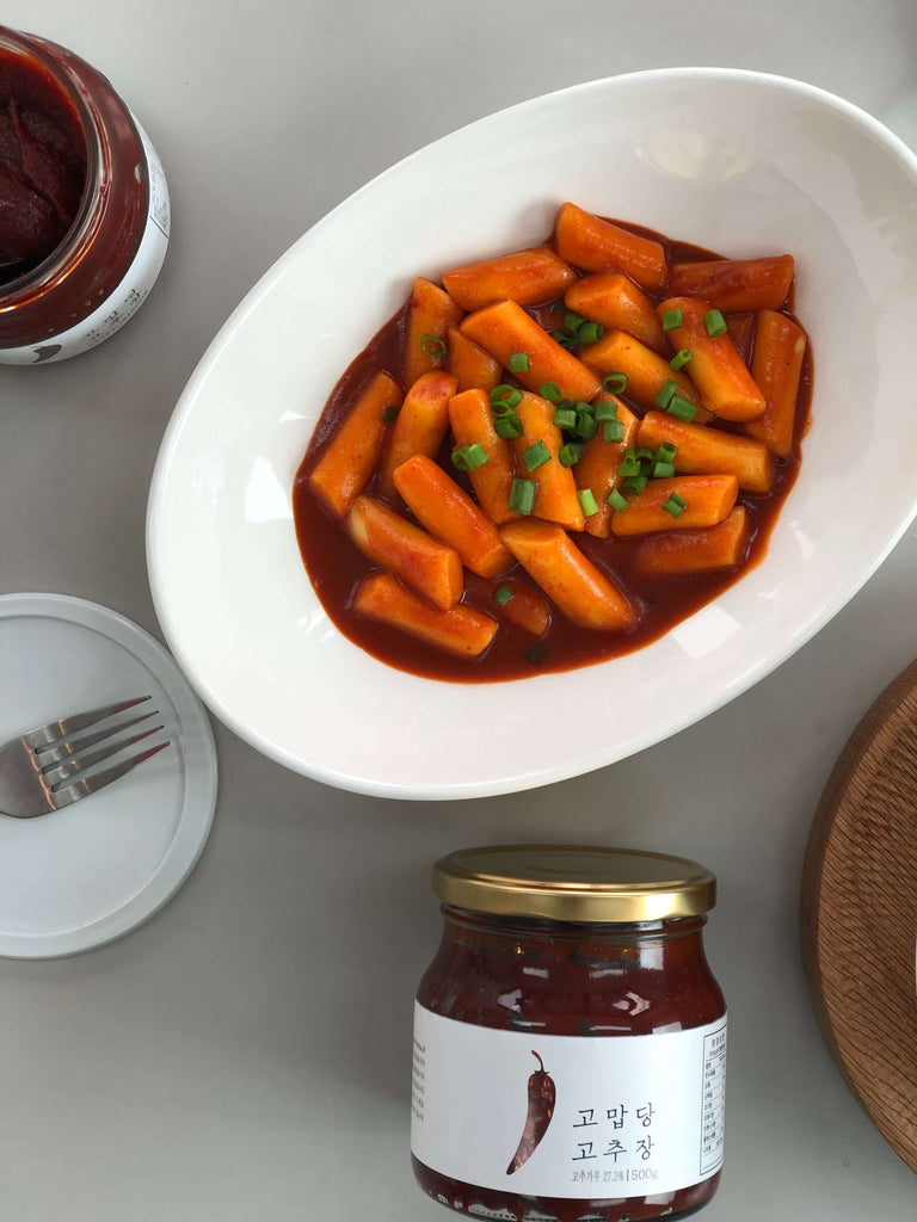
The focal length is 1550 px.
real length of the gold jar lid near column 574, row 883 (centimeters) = 7.9
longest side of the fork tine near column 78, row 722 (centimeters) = 4.1
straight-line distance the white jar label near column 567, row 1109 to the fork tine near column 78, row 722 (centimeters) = 18.8
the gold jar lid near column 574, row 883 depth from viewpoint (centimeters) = 42.9
